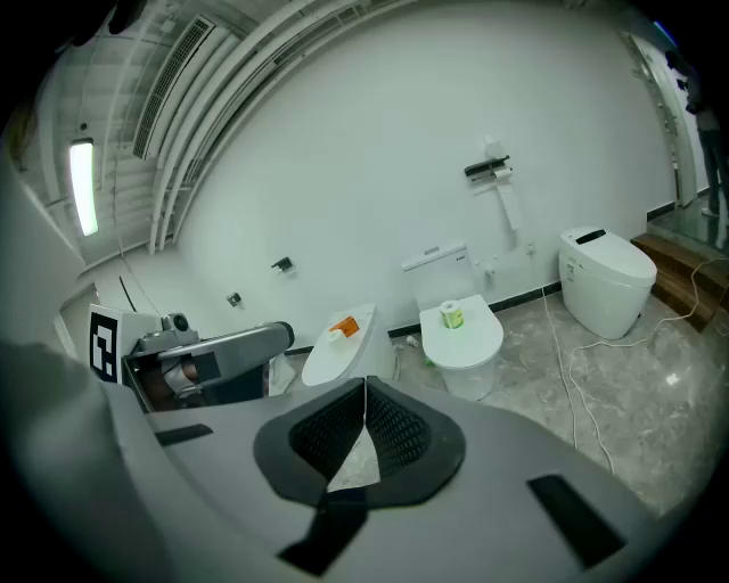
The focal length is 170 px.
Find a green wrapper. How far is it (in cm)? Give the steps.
Pixel: (451, 315)
Endpoints: (447, 300), (456, 328)
Apparent size = √((456 − 447)² + (328 − 300)²) = 29 px
Physical size ≈ 13.7 cm
Distance from the camera = focal length × physical size ÷ apparent size = 170 × 13.7 ÷ 29 = 80.3 cm
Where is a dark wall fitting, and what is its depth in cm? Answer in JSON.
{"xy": [488, 167], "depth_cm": 81.6}
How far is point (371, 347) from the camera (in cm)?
102.1
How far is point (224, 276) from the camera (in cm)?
195.1
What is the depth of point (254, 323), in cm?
218.7
